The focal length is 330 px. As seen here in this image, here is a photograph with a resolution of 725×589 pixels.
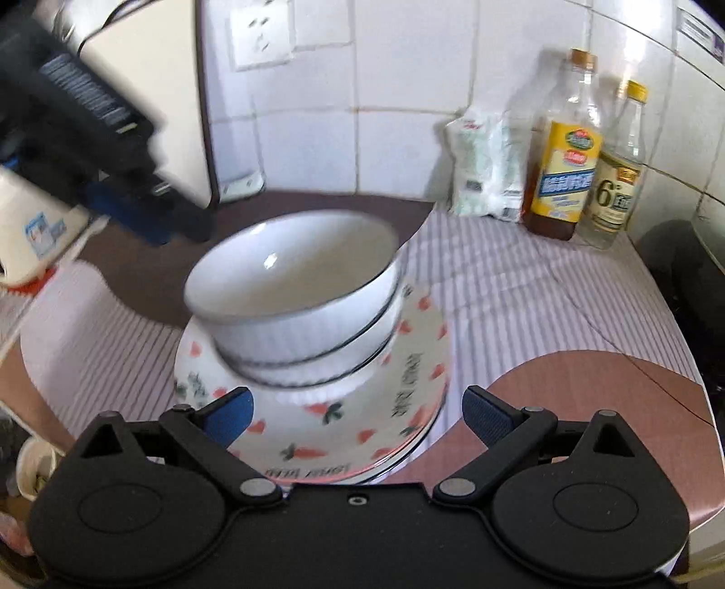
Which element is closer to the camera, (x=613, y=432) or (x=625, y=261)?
(x=613, y=432)

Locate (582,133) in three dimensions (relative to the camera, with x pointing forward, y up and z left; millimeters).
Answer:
(283, 210, -261)

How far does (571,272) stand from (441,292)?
179mm

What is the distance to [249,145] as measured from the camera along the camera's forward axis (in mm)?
437

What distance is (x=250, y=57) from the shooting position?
332 millimetres

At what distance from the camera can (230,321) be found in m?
0.127

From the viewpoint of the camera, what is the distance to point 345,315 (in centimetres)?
13.7

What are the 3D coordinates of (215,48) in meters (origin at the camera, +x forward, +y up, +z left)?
(0.322, 0.365, 0.196)

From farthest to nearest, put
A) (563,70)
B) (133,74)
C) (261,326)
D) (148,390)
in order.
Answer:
(133,74) → (563,70) → (148,390) → (261,326)

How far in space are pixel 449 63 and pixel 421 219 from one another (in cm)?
21.3

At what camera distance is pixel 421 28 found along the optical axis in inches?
11.26

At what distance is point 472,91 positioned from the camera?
1.101ft

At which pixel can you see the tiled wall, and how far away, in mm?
(399, 55), 318 mm

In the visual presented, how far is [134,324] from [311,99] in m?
0.354

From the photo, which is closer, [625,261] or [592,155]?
[592,155]

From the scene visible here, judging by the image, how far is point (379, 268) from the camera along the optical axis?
0.162 m

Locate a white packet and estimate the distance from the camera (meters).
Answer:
(487, 168), 0.369 meters

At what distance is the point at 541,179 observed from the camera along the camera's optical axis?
346 millimetres

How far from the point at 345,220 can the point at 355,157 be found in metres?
0.287

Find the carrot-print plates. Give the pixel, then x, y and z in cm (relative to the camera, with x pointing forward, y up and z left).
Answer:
(326, 426), at (20.8, -7.3, 2.0)
